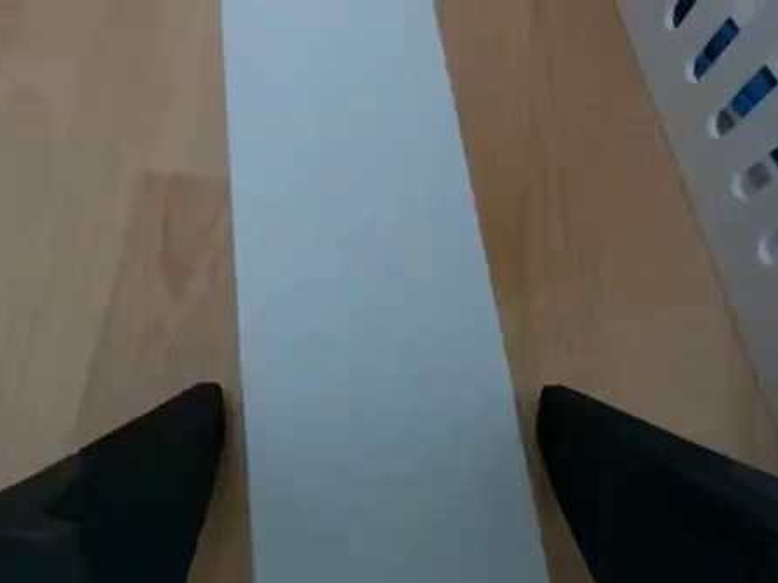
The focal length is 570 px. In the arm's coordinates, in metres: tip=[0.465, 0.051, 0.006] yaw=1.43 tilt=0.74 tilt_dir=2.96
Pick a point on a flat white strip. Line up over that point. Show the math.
Flat white strip: at (365, 295)
Where the gripper would land: (382, 410)
Error right in the image ≈ -0.003 m
Error up in the image ≈ 0.023 m
Image right, in the arm's axes = (cos(yaw), sin(yaw)) = (cos(1.43), sin(1.43)) = (0.140, 0.990)
Image up, in the arm's axes = (-sin(yaw), cos(yaw)) = (-0.990, 0.140)
Move = error right · image right + error up · image up = -0.003 · (0.140, 0.990) + 0.023 · (-0.990, 0.140) = (-0.023, 0.000) m
Goal = tip + move = (0.465, 0.051) + (-0.023, 0.000) = (0.442, 0.051) m
Distance to move = √((-0.023)² + 0.000²) = 0.023 m
Already lined up (within 0.02 m)? 0.023 ≥ 0.02, so no
